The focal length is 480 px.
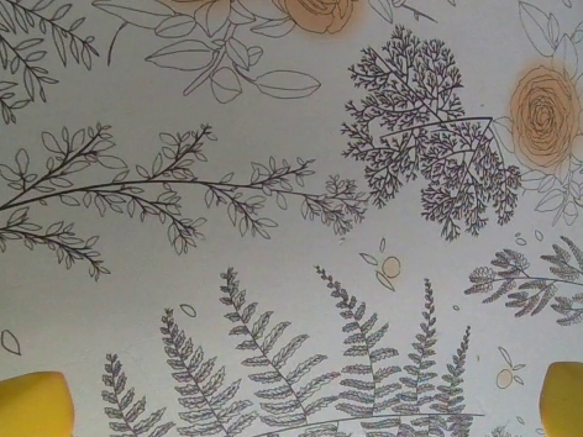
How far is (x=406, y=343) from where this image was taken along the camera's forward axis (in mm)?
166

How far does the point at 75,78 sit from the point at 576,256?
0.199 meters

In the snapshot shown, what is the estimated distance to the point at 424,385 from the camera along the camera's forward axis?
17.1 cm

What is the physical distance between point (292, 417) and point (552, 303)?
0.121 m

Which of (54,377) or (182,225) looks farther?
(182,225)

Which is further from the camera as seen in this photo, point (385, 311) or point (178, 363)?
point (385, 311)

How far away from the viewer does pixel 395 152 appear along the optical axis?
0.521 ft

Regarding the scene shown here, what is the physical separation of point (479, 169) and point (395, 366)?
0.077 metres

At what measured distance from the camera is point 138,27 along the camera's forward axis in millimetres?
123

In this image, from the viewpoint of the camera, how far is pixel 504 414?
0.189 meters

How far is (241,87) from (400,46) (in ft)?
0.190

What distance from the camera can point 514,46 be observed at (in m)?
0.178

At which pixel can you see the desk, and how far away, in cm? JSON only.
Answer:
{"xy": [267, 104], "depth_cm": 13.9}

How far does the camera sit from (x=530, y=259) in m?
0.189

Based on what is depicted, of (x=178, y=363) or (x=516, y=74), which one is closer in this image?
(x=178, y=363)

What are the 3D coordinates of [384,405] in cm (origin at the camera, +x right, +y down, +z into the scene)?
(3.2, 6.4, 16.4)

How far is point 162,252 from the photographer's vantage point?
0.129 meters

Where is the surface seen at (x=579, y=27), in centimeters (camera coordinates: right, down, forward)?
(11.8, -7.8, 19.3)
